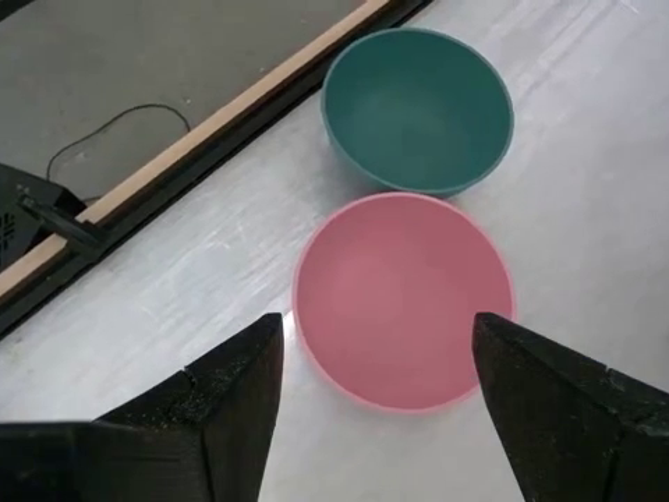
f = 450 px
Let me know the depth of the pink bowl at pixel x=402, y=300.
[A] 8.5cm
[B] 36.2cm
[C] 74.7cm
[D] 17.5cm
[B] 36.2cm

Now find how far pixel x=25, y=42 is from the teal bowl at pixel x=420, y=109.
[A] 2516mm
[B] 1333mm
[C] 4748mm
[B] 1333mm

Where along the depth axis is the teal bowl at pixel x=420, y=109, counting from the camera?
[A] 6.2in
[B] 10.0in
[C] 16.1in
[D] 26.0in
[C] 16.1in

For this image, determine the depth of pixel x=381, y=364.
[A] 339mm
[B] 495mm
[A] 339mm

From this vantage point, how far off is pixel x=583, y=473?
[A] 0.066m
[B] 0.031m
[A] 0.066m

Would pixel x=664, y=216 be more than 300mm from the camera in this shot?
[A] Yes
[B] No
[A] Yes

